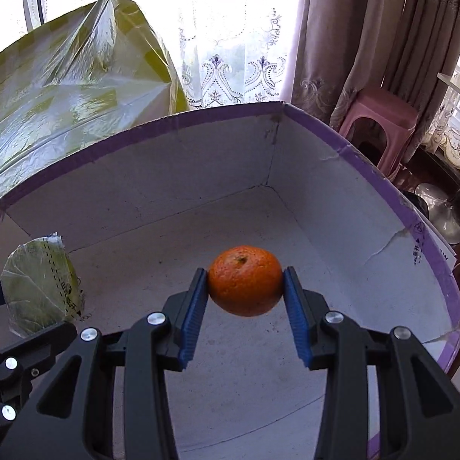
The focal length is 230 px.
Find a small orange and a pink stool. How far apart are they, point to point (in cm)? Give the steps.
Small orange: pixel (244, 276), depth ≈ 10.7 cm
Pink stool: pixel (395, 116), depth ≈ 71.6 cm
Offset across the image ≈ 72.4 cm
Depth offset = 71.6 − 10.7 = 60.9 cm
Distance = √(offset across the image² + depth offset²) = √(72.4² + 60.9²) = 94.6 cm
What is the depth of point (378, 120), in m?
0.77
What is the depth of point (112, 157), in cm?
16.8
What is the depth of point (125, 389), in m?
0.04
